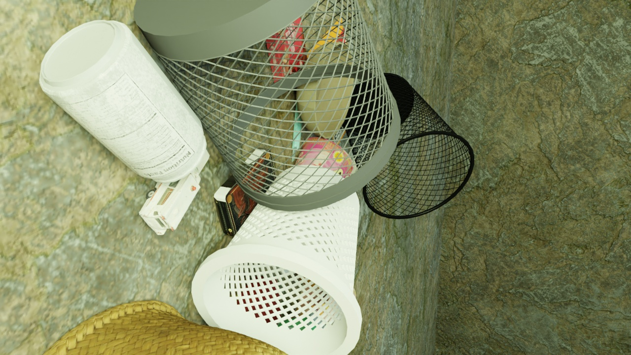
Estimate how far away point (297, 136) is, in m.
0.75
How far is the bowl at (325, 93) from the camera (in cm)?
72.8
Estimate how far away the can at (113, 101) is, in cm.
38.6
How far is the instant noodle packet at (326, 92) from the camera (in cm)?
85.6
